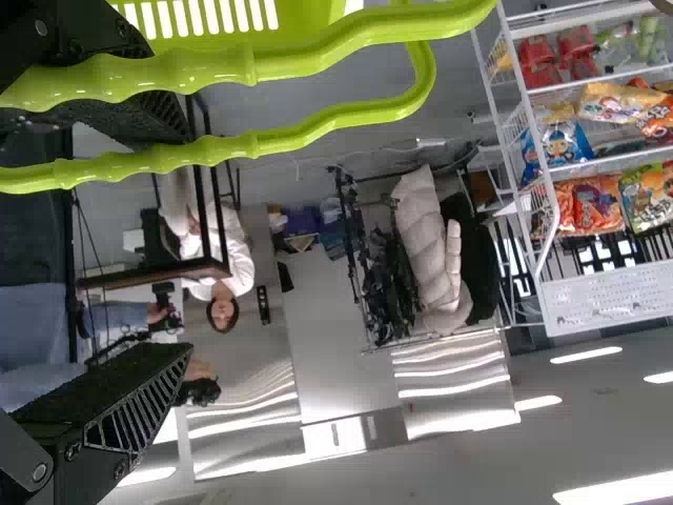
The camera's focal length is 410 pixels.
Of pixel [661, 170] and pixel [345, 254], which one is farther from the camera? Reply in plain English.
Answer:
Of the pair pixel [345, 254] and pixel [661, 170], the one farther out is pixel [345, 254].
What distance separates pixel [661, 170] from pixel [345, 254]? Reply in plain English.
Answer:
Pixel [345, 254] lies at a distance from pixel [661, 170] of about 325 centimetres.
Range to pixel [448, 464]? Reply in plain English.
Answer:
The distance from the camera to pixel [448, 464] is 376 centimetres.
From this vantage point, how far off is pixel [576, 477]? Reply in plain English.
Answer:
Seen from the camera, pixel [576, 477] lies at a depth of 309 centimetres.
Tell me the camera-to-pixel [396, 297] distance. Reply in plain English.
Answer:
The camera sees pixel [396, 297] at a depth of 325 centimetres.
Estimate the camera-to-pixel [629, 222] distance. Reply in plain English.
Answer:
The z-distance from the camera to pixel [629, 222] is 149 centimetres.
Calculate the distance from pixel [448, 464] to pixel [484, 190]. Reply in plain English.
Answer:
distance from pixel [448, 464] to pixel [484, 190] is roughly 253 centimetres
